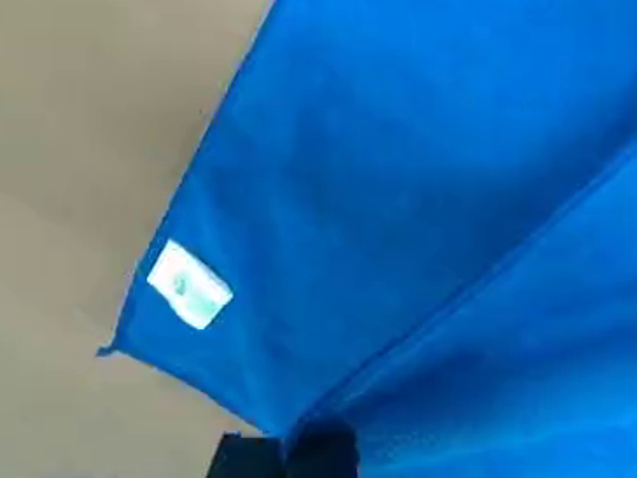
From where the camera stands, is the spot at (167, 316) or the spot at (333, 9) closer? the spot at (333, 9)
Which of the small white tag at (188, 288) and the spot at (280, 464) is the camera farther from? the small white tag at (188, 288)
Estimate how far from the lens the spot at (504, 182) is. approximately 9.7 inches
From the camera, how far is the spot at (380, 116)? approximately 9.8 inches
